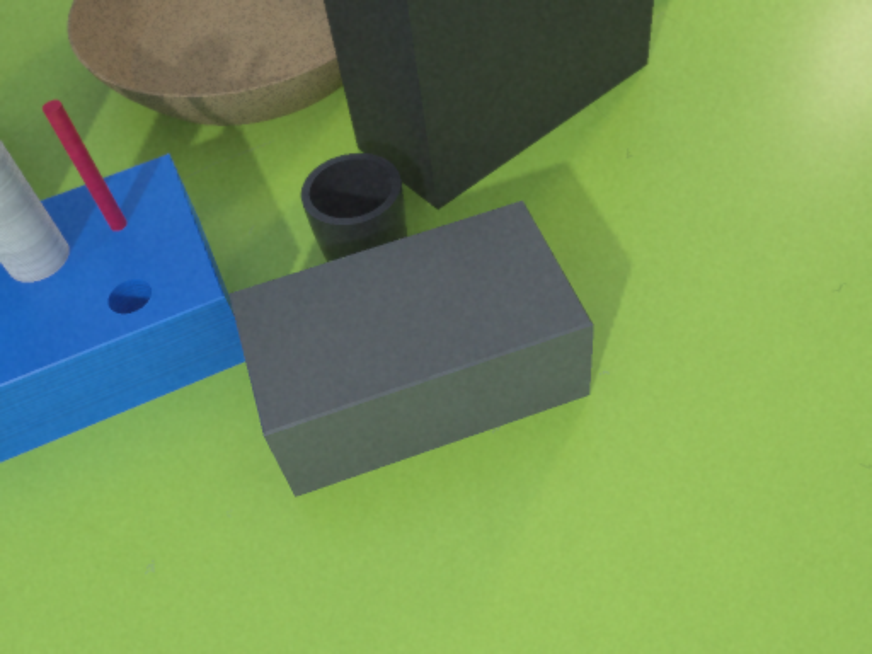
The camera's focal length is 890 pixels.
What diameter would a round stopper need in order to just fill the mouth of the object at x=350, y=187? 26 millimetres
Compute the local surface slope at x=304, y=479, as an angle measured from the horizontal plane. 90 degrees
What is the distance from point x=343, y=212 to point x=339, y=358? 88 millimetres
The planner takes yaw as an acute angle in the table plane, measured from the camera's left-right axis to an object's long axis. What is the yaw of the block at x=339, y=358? 18 degrees
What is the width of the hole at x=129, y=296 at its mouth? 13 millimetres
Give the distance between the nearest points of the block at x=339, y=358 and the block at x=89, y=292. 3 millimetres
